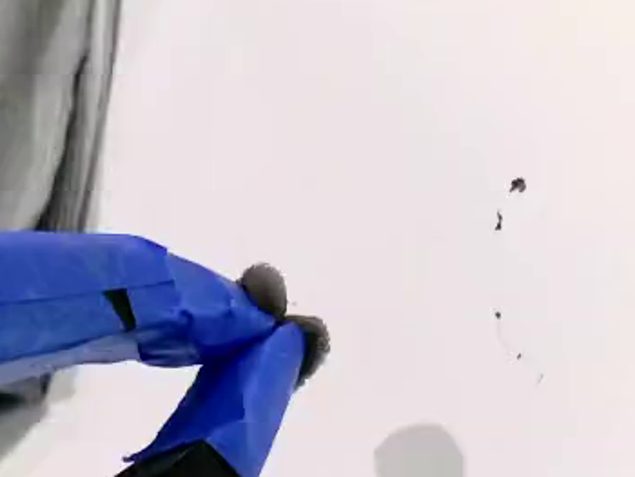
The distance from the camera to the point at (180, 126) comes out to 30.1 cm.
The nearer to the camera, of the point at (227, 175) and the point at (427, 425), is the point at (427, 425).
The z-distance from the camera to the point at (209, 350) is 11.9 cm.
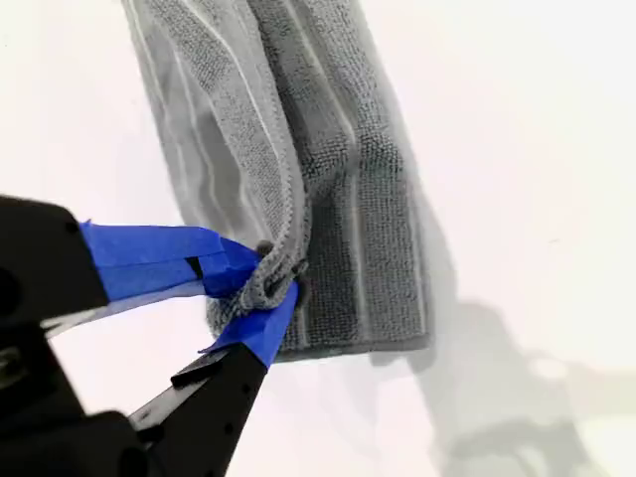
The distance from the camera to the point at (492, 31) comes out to 17.5 cm.
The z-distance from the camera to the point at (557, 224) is 16.6 cm.
